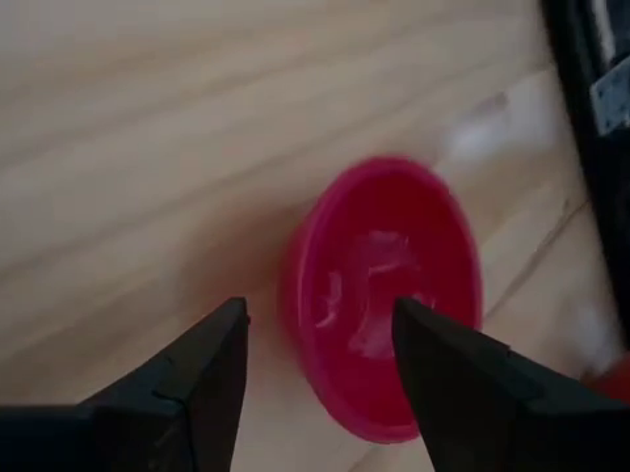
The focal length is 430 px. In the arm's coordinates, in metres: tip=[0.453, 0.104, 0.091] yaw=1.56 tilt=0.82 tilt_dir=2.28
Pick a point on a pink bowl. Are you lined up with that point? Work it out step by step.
Pink bowl: at (382, 243)
Where the gripper would land if it went straight down: (182, 310)
Offset right in the picture: about 0.092 m
Offset up in the picture: about 0.033 m
Picture right, in the arm's axes = (cos(yaw), sin(yaw)) = (cos(1.56), sin(1.56)) = (0.011, 1.000)
Picture up, in the arm's axes = (-sin(yaw), cos(yaw)) = (-1.000, 0.011)
Move = offset right * picture right + offset up * picture up = 0.092 * (0.011, 1.000) + 0.033 * (-1.000, 0.011) = (-0.032, 0.092) m
Target = tip + move = (0.453, 0.104) + (-0.032, 0.092) = (0.421, 0.196) m
Distance to move = sqrt((-0.032)^2 + 0.092^2) = 0.097 m
Lined up (within 0.02 m)? 0.097 >= 0.02, so no
